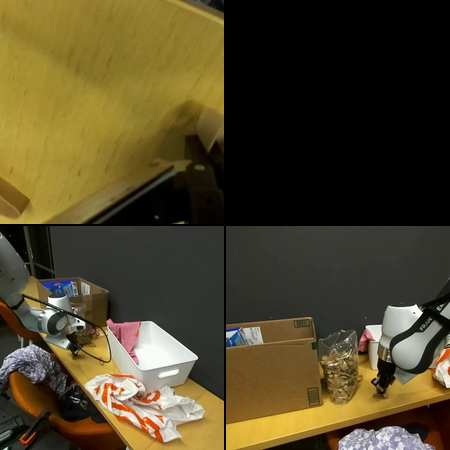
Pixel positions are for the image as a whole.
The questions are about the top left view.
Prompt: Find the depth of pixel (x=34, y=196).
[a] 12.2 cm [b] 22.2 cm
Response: b

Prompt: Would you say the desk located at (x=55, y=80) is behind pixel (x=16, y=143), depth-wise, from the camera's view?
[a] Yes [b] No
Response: b

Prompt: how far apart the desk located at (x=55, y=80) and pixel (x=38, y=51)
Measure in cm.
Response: 1.7 cm.

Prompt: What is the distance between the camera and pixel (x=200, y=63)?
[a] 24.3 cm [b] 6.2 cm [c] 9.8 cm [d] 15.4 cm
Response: d

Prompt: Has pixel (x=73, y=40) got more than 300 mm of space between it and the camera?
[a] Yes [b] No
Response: b

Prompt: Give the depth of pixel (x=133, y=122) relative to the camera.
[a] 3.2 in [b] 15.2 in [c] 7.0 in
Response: c

